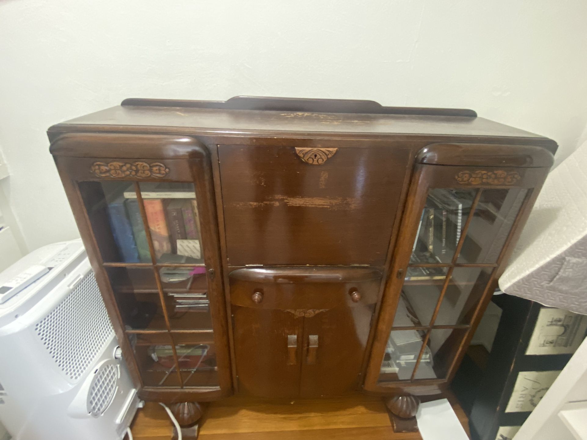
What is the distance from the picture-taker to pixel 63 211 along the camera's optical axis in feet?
3.63

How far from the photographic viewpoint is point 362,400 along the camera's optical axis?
1.20m

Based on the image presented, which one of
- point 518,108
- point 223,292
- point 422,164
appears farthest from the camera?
point 518,108

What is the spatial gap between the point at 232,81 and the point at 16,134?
730mm

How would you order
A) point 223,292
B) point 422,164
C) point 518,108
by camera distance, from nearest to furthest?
point 422,164 < point 223,292 < point 518,108

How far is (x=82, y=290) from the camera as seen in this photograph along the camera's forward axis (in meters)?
0.91

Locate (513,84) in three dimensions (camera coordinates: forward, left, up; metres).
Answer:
(1.01, -0.74, 0.46)

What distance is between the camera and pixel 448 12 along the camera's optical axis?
35.9 inches

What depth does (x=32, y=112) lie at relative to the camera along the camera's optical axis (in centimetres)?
95

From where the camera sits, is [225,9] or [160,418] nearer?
[225,9]

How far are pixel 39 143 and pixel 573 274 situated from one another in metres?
1.60

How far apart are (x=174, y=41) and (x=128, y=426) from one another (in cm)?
130

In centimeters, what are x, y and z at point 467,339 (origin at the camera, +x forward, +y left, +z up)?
(98, -57, -39)

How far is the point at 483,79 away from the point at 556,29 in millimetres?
257

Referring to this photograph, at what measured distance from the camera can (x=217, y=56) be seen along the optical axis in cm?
92

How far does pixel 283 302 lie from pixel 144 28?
893 millimetres

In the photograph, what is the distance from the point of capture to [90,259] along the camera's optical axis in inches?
30.5

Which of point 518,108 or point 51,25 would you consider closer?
point 51,25

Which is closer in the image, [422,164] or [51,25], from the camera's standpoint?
[422,164]

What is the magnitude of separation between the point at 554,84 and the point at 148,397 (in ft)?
5.70

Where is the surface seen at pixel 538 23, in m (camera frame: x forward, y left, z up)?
(0.95, -0.77, 0.62)

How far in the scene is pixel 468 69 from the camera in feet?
3.23

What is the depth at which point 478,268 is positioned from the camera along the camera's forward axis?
2.93 feet
